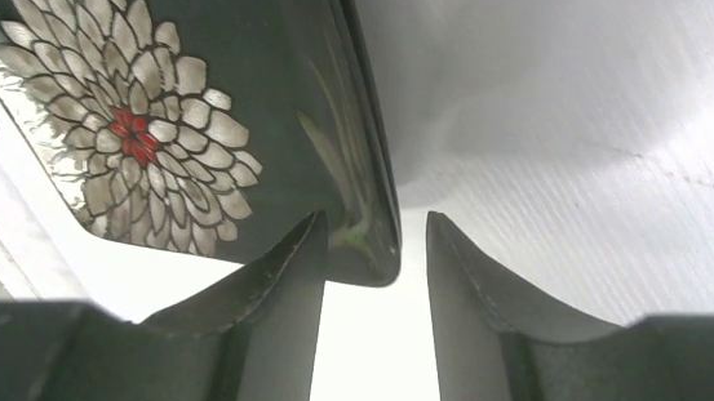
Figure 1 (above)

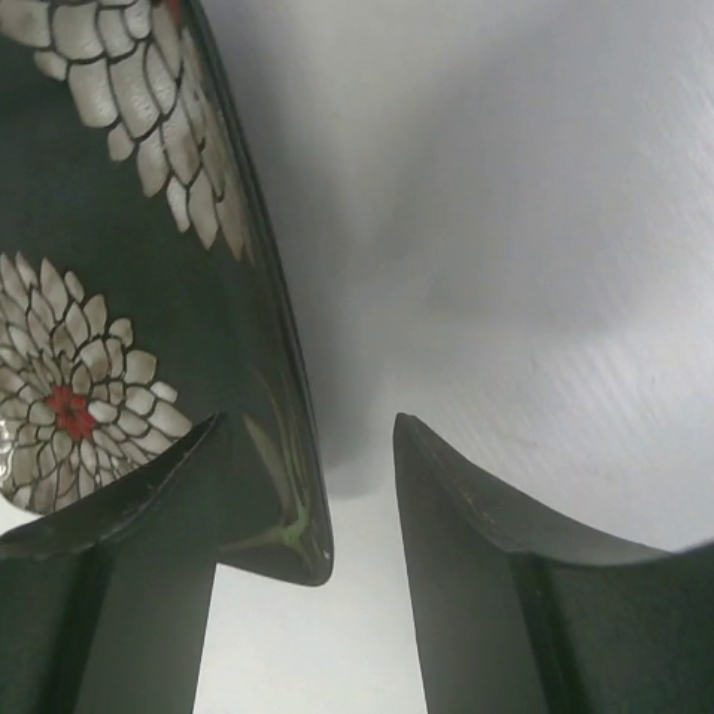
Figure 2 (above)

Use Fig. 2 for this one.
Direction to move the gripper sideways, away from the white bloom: right.
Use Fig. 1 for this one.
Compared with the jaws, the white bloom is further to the left in the image.
